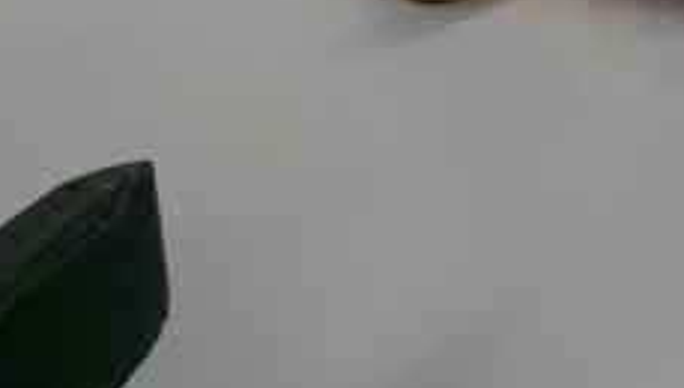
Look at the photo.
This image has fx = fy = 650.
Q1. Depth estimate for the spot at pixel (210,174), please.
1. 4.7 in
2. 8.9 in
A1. 2.

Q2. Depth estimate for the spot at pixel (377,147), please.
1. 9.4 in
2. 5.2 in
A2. 1.

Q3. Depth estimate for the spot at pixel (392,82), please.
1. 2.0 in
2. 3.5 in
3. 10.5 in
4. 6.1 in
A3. 3.

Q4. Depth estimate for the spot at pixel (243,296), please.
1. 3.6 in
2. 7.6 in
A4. 2.

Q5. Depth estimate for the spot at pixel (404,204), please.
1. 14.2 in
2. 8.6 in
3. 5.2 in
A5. 2.

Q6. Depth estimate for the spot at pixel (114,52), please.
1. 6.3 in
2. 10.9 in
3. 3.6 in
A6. 2.

